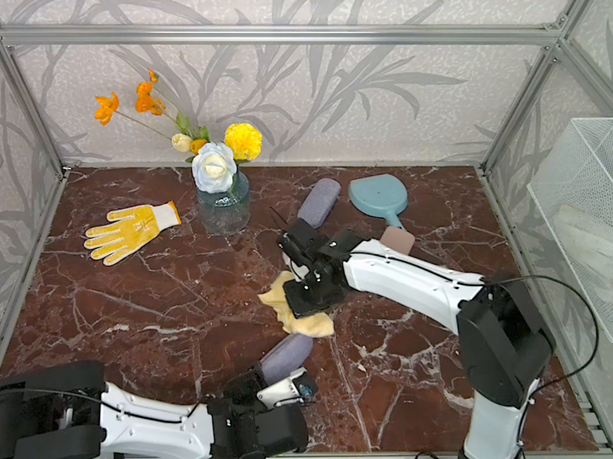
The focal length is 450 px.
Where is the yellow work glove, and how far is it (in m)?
(128, 229), 1.095 m
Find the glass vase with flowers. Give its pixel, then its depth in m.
(223, 190), 0.786 m
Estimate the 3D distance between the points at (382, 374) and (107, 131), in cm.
88.1
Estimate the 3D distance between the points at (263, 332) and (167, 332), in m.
0.198
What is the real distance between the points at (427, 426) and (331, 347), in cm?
21.6
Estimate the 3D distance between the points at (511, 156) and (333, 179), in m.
0.474
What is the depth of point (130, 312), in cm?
96.4
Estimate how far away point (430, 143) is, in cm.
123.3
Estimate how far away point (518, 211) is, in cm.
116.6
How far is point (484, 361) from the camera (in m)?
0.487
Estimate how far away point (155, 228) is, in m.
1.087
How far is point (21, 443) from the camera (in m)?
0.428
